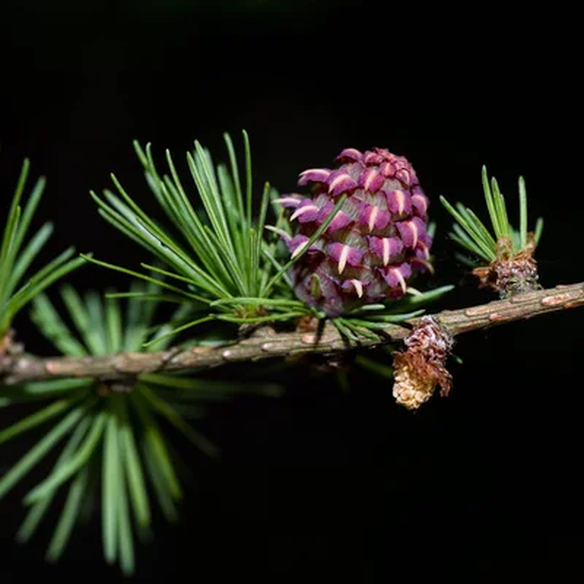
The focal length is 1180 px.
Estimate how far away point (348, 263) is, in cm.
14.8
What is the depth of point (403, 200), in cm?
14.3
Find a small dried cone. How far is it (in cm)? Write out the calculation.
Location: (422, 364)
Endpoints: (408, 408), (437, 319)
Size in the image = sqrt((437 - 408)^2 + (408 - 319)^2) = 94 px
Physical size ≈ 1.1 cm
Depth = focal length * physical size / size in the image = 1180 * 1.1 / 94 = 13.8 cm
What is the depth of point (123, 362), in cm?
16.8
